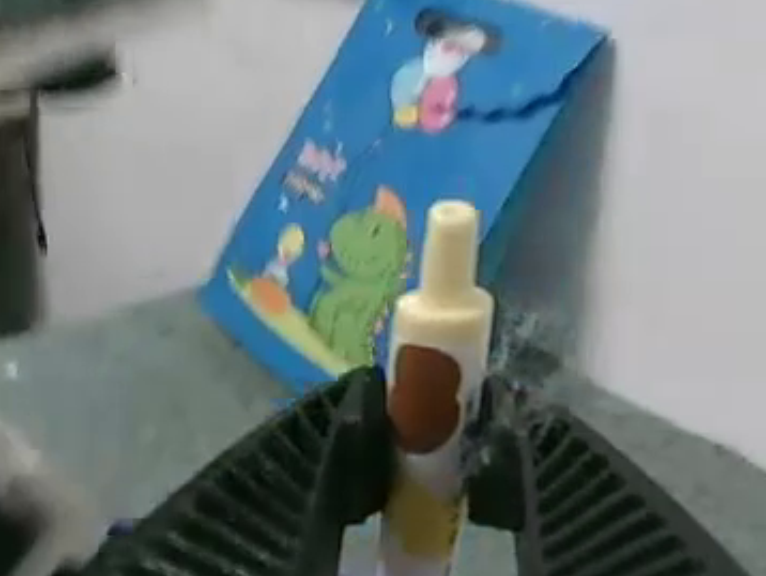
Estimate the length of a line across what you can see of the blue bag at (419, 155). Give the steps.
Real size: about 25.7 cm
Opposite edges: (289, 384), (507, 1)
Apparent size = sqrt((507 - 289)^2 + (384 - 1)^2) = 441 px
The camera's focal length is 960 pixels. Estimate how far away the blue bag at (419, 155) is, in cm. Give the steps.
Distance from the camera = focal length * real size / apparent size = 960 * 25.7 / 441 = 55.9 cm
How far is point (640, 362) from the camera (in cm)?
55.9
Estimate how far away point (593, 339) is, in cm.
57.7
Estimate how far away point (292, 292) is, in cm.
56.8
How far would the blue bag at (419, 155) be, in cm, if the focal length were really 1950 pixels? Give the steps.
Distance from the camera = focal length * real size / apparent size = 1950 * 25.7 / 441 = 113.6 cm
